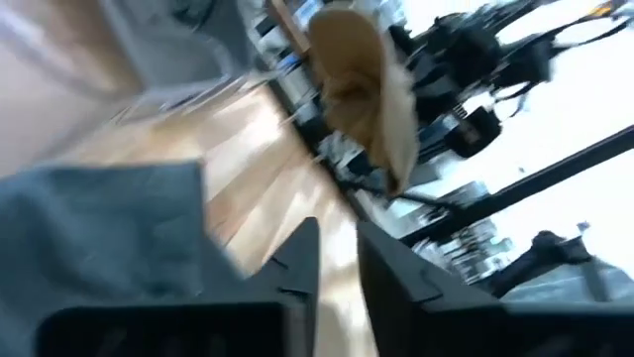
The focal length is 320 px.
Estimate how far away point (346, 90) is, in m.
0.34
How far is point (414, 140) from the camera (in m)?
0.33
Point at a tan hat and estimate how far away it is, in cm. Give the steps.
Position in the image: (367, 94)
Opposite edges: (326, 108), (411, 87)
Span in pixels = √((411 − 326)² + (108 − 87)²) = 88 px
Physical span ≈ 9.4 cm
Depth = focal length × physical span ÷ span in pixels = 320 × 9.4 ÷ 88 = 34.2 cm
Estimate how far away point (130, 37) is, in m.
0.31
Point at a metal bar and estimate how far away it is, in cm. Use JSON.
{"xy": [617, 144], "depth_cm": 65.1}
